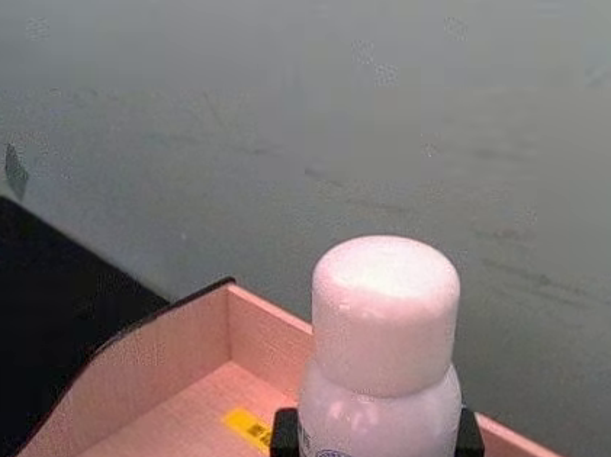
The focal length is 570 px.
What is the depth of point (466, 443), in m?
0.147
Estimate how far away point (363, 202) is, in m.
0.355
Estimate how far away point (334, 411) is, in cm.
13.0
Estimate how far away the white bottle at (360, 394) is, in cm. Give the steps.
Physical size ≈ 3.8 cm
Edge pixels: (300, 395), (459, 393)
Size in the image = sqrt((459 - 300)^2 + (395 - 393)^2) = 159 px
Depth = focal length * physical size / size in the image = 570 * 3.8 / 159 = 13.6 cm
